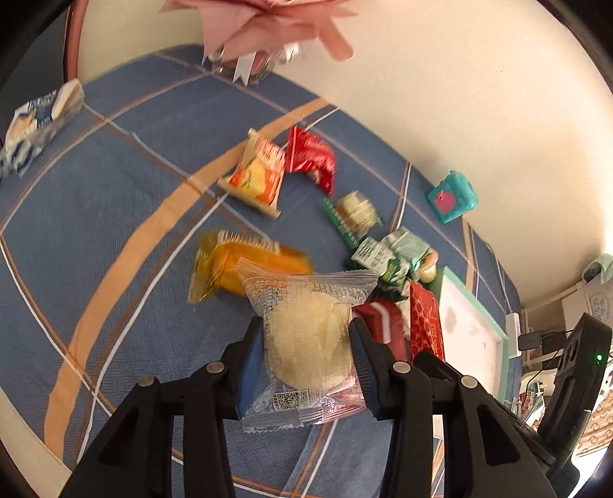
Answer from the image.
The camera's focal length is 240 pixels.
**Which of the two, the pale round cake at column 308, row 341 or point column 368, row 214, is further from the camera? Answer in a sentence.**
In terms of distance to the camera, between the pale round cake at column 308, row 341 and point column 368, row 214 the larger belongs to point column 368, row 214.

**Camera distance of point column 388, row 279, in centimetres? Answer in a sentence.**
Point column 388, row 279 sits 23.1 centimetres from the camera.

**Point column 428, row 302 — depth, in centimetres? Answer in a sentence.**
The photo places point column 428, row 302 at a depth of 18.6 centimetres.

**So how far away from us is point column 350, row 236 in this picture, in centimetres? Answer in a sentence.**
From the lens, point column 350, row 236 is about 26.9 centimetres away.

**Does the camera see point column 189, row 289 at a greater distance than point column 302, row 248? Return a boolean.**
false

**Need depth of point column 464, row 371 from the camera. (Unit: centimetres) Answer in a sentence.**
In camera coordinates, point column 464, row 371 has a depth of 28.4 centimetres.

